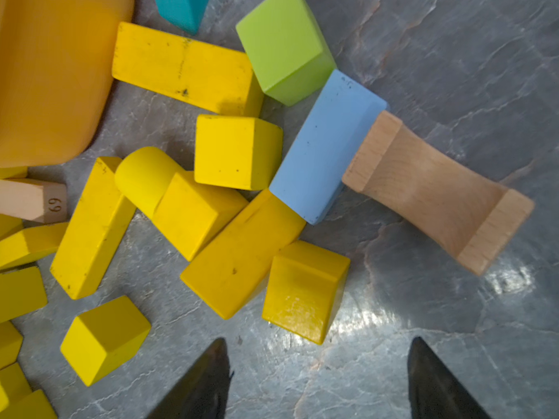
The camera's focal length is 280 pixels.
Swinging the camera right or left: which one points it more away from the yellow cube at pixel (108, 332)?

right

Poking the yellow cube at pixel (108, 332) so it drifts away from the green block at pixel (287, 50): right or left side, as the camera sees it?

right

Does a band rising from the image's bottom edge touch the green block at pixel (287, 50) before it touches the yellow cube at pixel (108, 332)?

no

